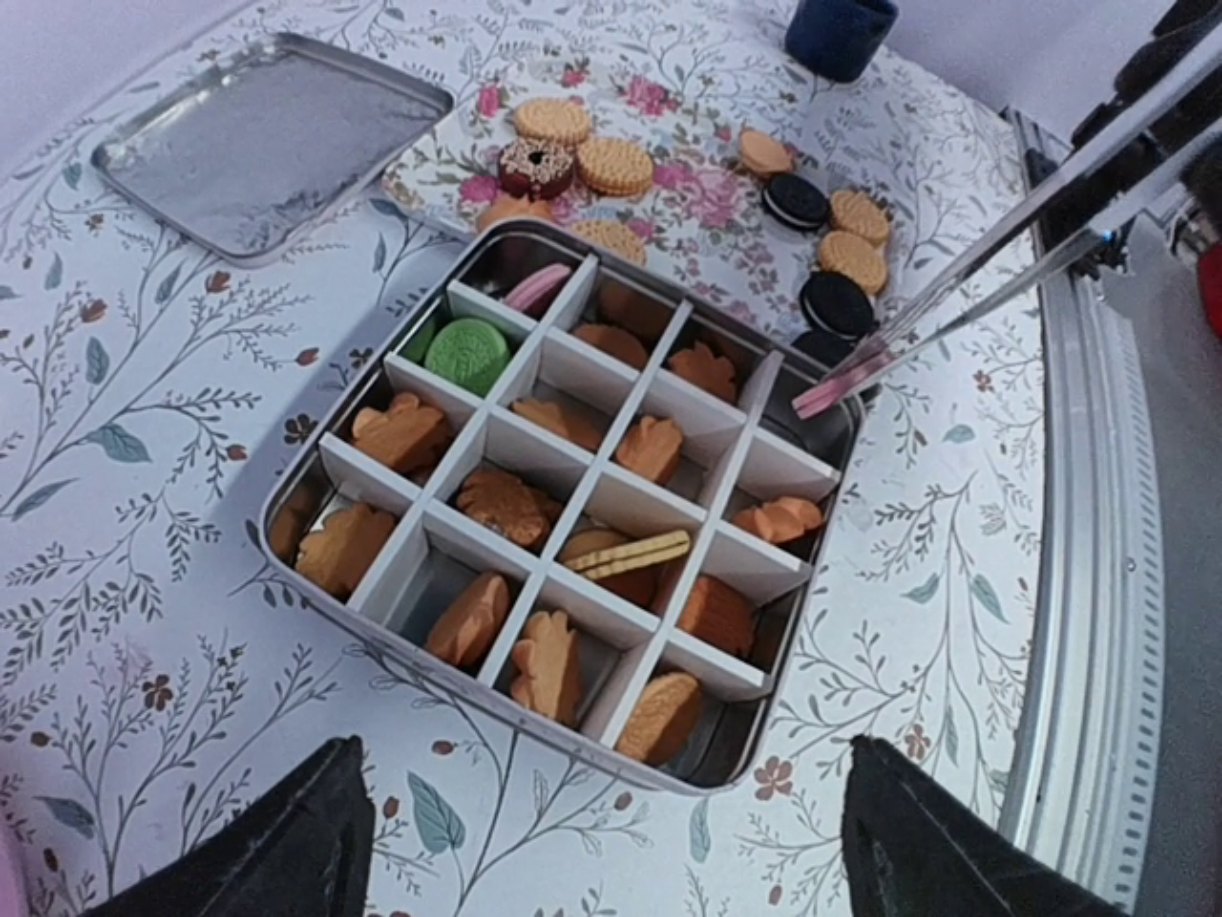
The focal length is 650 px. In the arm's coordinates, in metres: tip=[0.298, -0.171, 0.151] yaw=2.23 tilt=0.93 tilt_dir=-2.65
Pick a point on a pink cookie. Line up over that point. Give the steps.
Pink cookie: pixel (537, 291)
Where the gripper would land: (521, 764)
Offset right in the image ≈ -0.005 m, ignoring height (the point only appears right of the landing spot because of the viewpoint)
Offset up in the image ≈ 0.185 m
Image right, in the arm's axes = (cos(yaw), sin(yaw)) = (cos(2.23), sin(2.23)) = (-0.612, 0.790)
Image up, in the arm's axes = (-sin(yaw), cos(yaw)) = (-0.790, -0.612)
Move = offset right × image right + offset up × image up = -0.005 × (-0.612, 0.790) + 0.185 × (-0.790, -0.612) = (-0.143, -0.117) m
Target = tip + move = (0.298, -0.171) + (-0.143, -0.117) = (0.155, -0.288) m
Length of the move = √((-0.143)² + (-0.117)²) = 0.185 m
Lined up before moving (within 0.02 m)? 0.185 ≥ 0.02, so no
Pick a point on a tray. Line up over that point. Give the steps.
Tray: pixel (749, 453)
Where the gripper would land: (521, 764)
Offset right in the image ≈ 0.083 m
Offset up in the image ≈ 0.119 m
Image right, in the arm's axes = (cos(yaw), sin(yaw)) = (cos(2.23), sin(2.23)) = (-0.612, 0.790)
Image up, in the arm's axes = (-sin(yaw), cos(yaw)) = (-0.790, -0.612)
Move = offset right × image right + offset up × image up = 0.083 × (-0.612, 0.790) + 0.119 × (-0.790, -0.612) = (-0.145, -0.007) m
Target = tip + move = (0.298, -0.171) + (-0.145, -0.007) = (0.153, -0.178) m
Length of the move = √((-0.145)² + (-0.007)²) = 0.145 m
Lined up before moving (within 0.02 m)? 0.145 ≥ 0.02, so no
